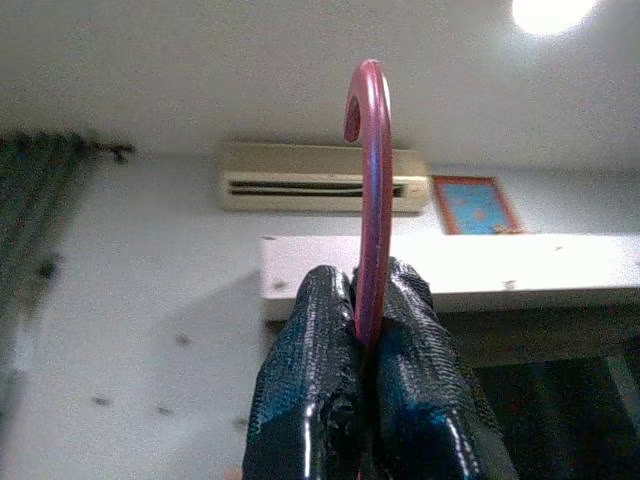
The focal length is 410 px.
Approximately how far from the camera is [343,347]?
63mm

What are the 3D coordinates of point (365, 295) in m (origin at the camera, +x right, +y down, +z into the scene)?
(0.007, 0.010, 0.068)

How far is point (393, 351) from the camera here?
2.51 inches

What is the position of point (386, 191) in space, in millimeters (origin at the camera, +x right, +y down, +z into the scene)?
(11, -7, 66)

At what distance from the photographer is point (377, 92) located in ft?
0.228

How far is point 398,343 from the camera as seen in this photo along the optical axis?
0.064m

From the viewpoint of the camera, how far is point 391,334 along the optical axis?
2.61 inches

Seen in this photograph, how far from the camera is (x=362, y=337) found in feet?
0.220

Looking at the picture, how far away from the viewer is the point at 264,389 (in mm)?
61

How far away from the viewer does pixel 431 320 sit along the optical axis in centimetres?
7.0

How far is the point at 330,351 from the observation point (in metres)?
0.062

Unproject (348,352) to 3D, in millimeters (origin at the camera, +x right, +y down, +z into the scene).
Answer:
(4, 18, 63)
